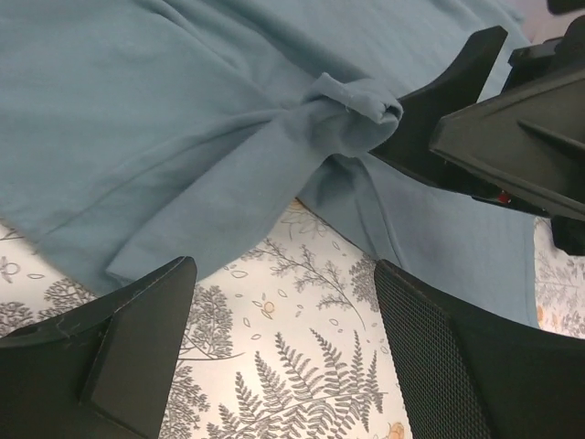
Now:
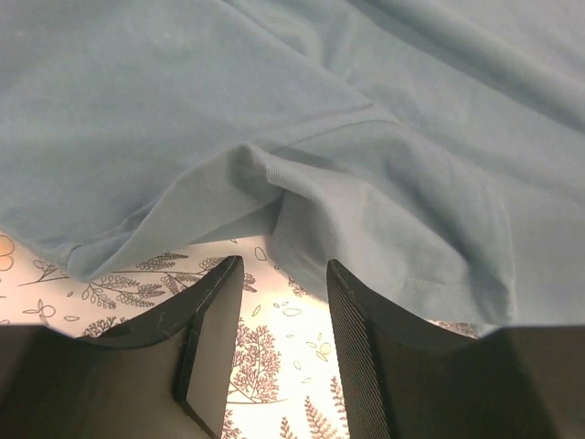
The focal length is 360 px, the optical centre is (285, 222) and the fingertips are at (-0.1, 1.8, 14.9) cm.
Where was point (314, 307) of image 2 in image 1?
[258, 270]
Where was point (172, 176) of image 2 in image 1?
[133, 154]
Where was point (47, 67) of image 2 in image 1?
[23, 53]
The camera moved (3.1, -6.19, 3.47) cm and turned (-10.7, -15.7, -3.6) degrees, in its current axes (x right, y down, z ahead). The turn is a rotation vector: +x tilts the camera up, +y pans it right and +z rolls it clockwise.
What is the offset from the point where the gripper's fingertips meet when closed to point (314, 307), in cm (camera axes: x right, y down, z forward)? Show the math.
In image 1: (258, 270)
Lens distortion: small
With the camera's turn undone = (258, 270) rotated by (10.7, 15.7, 3.6) degrees = (357, 204)
Disparity in y = 204 - 307 = -103 px
Pixels from centre = 204 - 222 = -18 px
Depth = (focal length * move down - pixels from centre * move ahead) / disparity = (360 * (-6.19) - (-18) * 3.47) / (-103) = (-2228.4 - (-62.46)) / (-103) = -2165.94 / (-103) = 21.0 cm
Right of the camera = (x - centre x) * depth / focal length = (314 - 285) * 21.0 / 360 = 1.7 cm
Down from the camera = (y - centre y) * depth / focal length = (307 - 222) * 21.0 / 360 = 5.0 cm
Offset = (right, down, depth) - fingertips = (1.7, 5.0, 21.0) - (-0.1, 1.8, 14.9) = (1.8, 3.2, 6.1) cm
Between the fingers? no
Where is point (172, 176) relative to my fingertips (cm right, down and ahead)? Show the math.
In image 1: (133, 154)
Lens distortion: small
With the camera's turn undone = (133, 154) rotated by (10.7, 15.7, 3.6) degrees = (241, 82)
Disparity in y = 82 - 176 = -94 px
Pixels from centre = 82 - 222 = -140 px
Depth = (focal length * move down - pixels from centre * move ahead) / disparity = (360 * (-6.19) - (-140) * 3.47) / (-94) = (-2228.4 - (-485.8)) / (-94) = -1742.6 / (-94) = 18.5 cm
Right of the camera = (x - centre x) * depth / focal length = (172 - 285) * 18.5 / 360 = -5.8 cm
Down from the camera = (y - centre y) * depth / focal length = (176 - 222) * 18.5 / 360 = -2.4 cm
Offset = (right, down, depth) - fingertips = (-5.8, -2.4, 18.5) - (-0.1, 1.8, 14.9) = (-5.7, -4.2, 3.6) cm
Between the fingers? no
